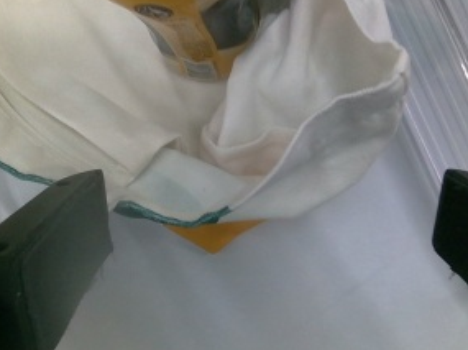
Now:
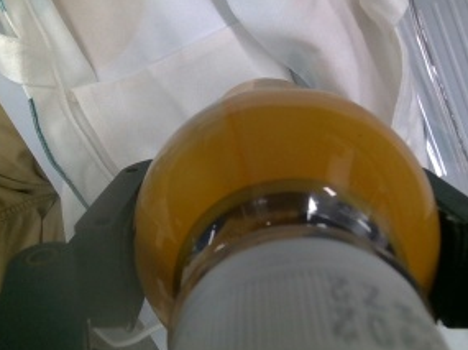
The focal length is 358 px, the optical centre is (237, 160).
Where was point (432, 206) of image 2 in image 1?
moved
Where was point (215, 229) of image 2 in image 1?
moved
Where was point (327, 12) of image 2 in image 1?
out of view
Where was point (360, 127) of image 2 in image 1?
moved
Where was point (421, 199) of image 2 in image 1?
moved
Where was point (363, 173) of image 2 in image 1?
moved
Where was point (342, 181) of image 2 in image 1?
moved
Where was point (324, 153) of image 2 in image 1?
moved
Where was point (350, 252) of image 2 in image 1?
moved
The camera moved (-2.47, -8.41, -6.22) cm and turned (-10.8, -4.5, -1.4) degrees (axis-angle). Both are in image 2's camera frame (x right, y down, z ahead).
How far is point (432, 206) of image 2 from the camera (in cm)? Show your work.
Same point in image 1: it moved, so can't triangulate
Depth ≈ 7.9 cm
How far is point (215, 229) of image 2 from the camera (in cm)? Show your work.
Same point in image 1: it moved, so can't triangulate
Depth ≈ 6.9 cm
